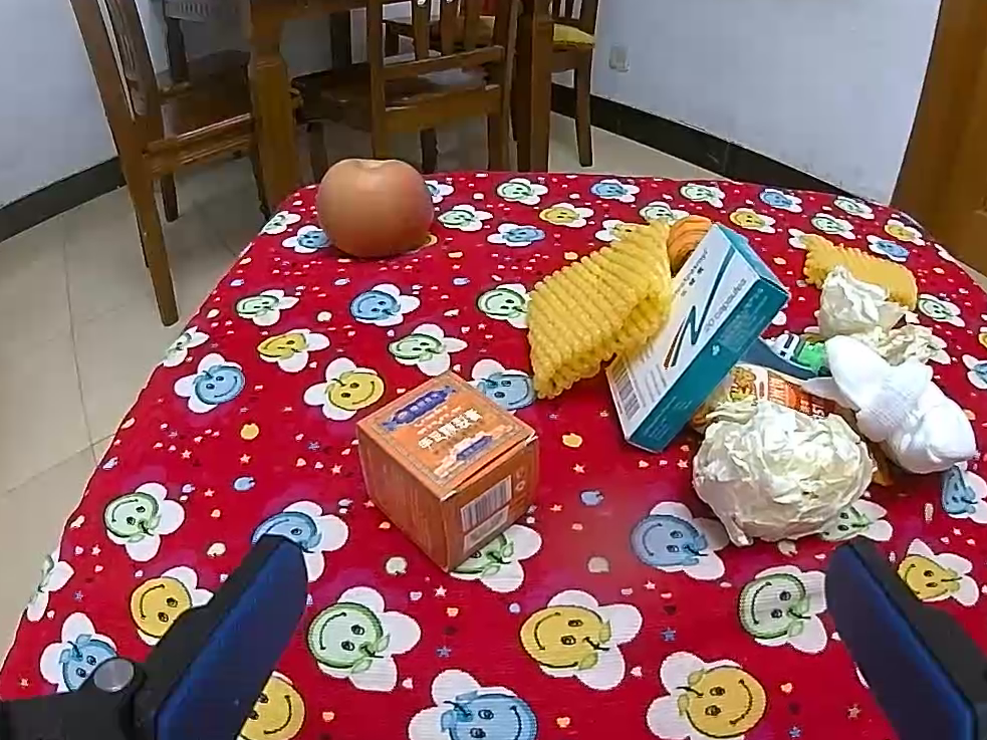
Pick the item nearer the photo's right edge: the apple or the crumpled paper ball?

The crumpled paper ball.

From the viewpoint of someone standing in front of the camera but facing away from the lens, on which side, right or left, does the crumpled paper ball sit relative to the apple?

Right.

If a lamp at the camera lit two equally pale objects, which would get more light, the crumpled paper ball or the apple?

The crumpled paper ball.

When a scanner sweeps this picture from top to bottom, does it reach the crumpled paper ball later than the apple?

Yes.

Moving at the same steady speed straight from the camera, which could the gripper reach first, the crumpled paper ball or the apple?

The crumpled paper ball.

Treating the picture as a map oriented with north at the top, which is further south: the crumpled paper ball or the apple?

The crumpled paper ball.

